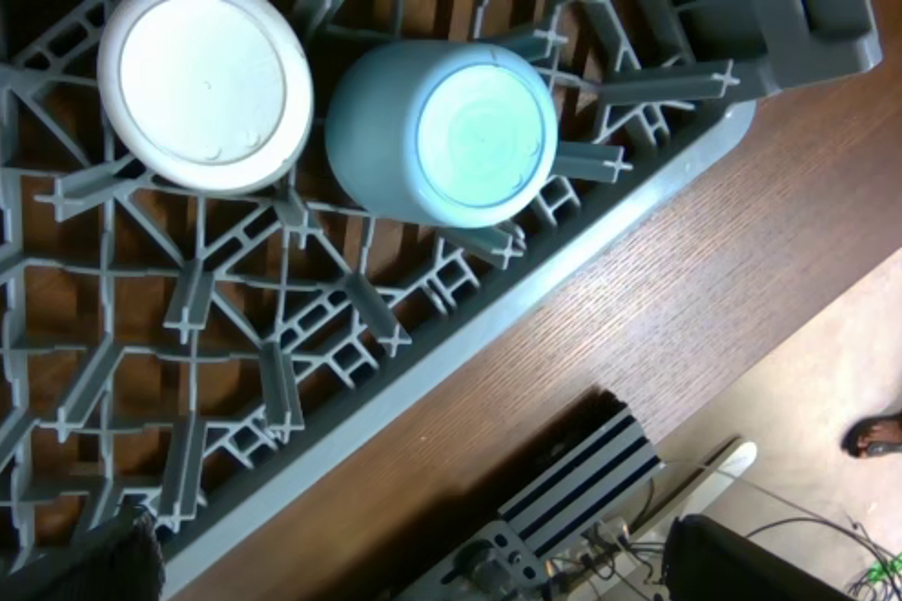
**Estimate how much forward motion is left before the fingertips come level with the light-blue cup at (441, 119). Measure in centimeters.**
12.2

